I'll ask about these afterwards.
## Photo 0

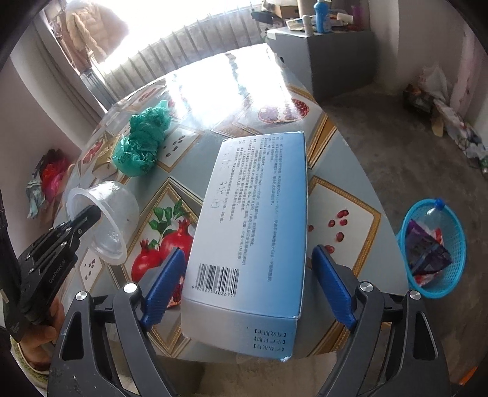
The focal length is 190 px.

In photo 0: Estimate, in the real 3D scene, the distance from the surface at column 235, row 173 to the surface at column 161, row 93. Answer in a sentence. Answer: The direct distance between the surface at column 235, row 173 and the surface at column 161, row 93 works out to 34.0 cm.
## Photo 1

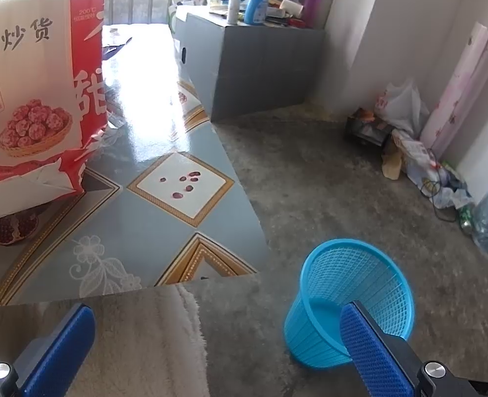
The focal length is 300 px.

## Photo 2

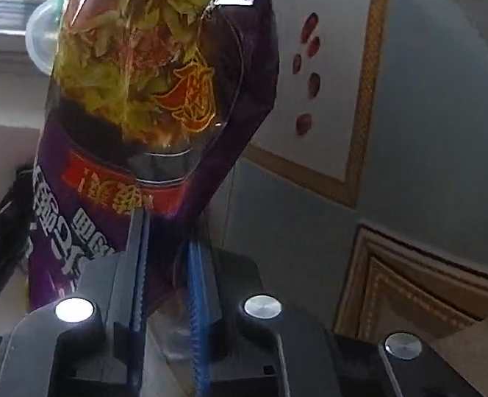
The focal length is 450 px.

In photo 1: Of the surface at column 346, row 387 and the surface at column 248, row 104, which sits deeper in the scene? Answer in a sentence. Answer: Between the surface at column 346, row 387 and the surface at column 248, row 104, the more distant from the lens is the surface at column 248, row 104.
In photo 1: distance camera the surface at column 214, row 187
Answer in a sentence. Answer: The estimated depth of the surface at column 214, row 187 from the camera is 25.8 cm.
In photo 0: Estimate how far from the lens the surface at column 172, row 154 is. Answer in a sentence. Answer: The camera's distance to the surface at column 172, row 154 comes out to 20.0 cm.
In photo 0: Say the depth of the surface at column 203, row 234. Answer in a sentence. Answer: The image puts the surface at column 203, row 234 at a depth of 11.5 cm.
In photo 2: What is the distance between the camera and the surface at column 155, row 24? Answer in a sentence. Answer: Measured from the camera, the surface at column 155, row 24 is 11.6 cm away.
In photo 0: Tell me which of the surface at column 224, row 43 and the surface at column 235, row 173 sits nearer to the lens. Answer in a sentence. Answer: Comparing the surface at column 224, row 43 with the surface at column 235, row 173, the nearer to the camera is the surface at column 235, row 173.
